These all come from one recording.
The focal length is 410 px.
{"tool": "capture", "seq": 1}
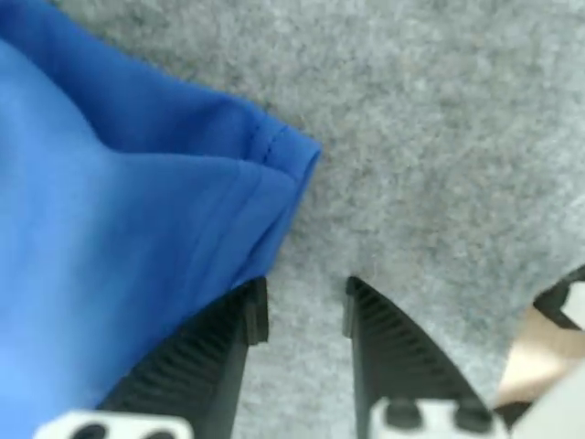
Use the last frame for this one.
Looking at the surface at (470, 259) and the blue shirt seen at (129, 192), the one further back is the surface at (470, 259).
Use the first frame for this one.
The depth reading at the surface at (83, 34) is 96 mm.
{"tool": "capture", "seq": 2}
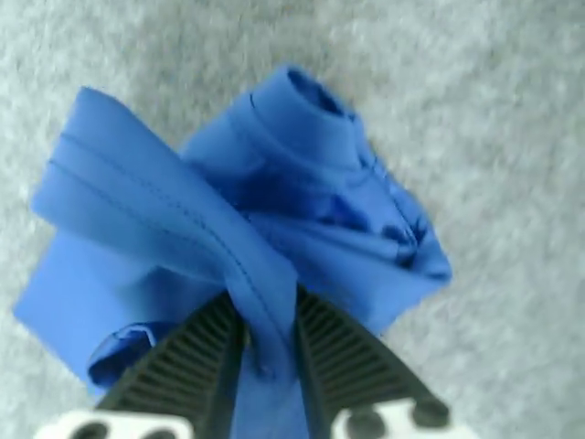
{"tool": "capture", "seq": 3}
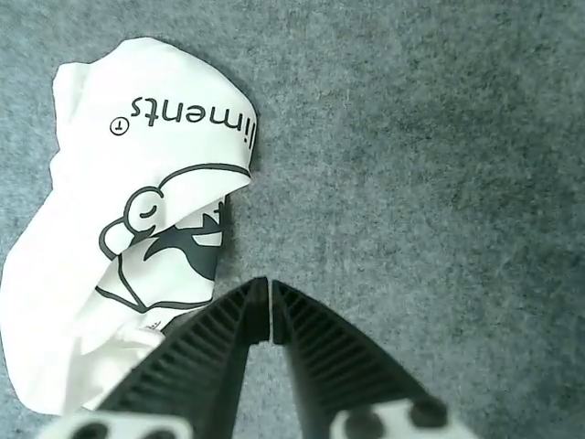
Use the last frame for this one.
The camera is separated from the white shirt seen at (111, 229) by 224 mm.
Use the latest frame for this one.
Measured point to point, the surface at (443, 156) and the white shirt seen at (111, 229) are 199 mm apart.
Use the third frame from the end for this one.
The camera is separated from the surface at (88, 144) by 68 mm.
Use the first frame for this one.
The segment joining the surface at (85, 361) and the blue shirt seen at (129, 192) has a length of 42 mm.
